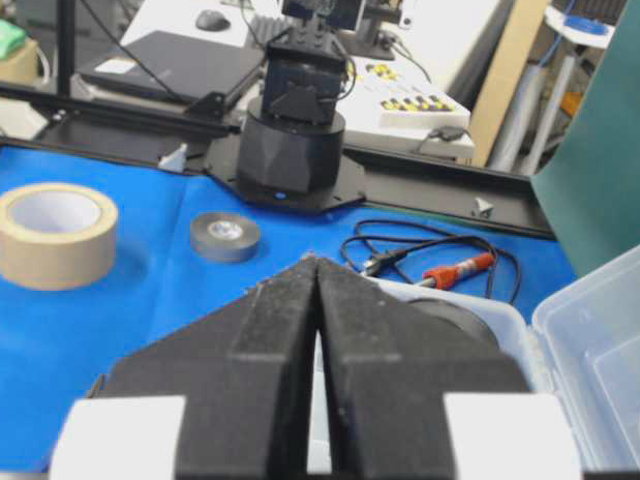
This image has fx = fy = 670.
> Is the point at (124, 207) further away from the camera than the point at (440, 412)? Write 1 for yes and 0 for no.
1
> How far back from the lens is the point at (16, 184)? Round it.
28 in
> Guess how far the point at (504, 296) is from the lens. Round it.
27 in
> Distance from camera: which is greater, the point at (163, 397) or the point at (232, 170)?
the point at (232, 170)
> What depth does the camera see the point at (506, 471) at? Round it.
3 in
